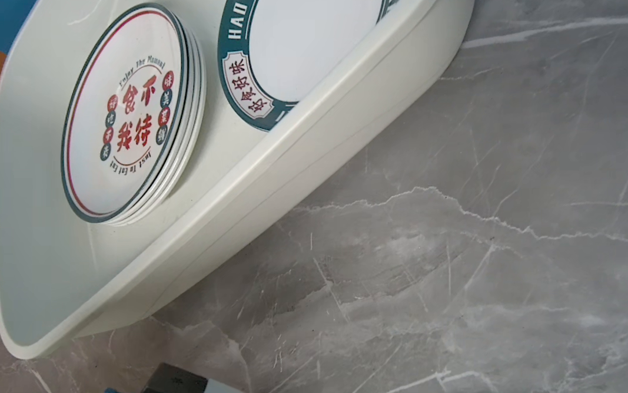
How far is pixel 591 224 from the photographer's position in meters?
0.183

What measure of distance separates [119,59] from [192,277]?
0.827ft

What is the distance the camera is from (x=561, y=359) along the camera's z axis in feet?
0.594

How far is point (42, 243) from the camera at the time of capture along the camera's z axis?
424 millimetres

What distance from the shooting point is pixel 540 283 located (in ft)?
0.636

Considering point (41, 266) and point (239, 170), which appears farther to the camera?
point (41, 266)

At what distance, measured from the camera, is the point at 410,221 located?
0.249 meters

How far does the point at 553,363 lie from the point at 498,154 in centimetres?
11.1

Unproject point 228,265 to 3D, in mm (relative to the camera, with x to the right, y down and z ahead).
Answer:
(-68, 54, 345)

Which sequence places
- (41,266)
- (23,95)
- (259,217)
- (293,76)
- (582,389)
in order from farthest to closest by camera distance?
1. (23,95)
2. (41,266)
3. (293,76)
4. (259,217)
5. (582,389)

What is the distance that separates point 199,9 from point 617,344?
43.9 centimetres

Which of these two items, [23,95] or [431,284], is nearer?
[431,284]

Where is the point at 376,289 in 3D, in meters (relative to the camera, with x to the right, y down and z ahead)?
(0.042, 0.057, 0.255)

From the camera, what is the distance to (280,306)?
0.994 ft

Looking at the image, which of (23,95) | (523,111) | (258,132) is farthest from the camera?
(23,95)

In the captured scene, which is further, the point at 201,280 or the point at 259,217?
the point at 201,280

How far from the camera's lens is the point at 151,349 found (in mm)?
387

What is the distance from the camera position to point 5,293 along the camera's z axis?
1.236ft

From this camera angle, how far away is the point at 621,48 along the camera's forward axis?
189mm

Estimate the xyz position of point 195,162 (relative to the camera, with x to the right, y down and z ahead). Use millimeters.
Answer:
(-105, -28, 391)

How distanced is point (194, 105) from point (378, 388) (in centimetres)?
25.7

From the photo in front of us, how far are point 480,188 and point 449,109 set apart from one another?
5.4cm
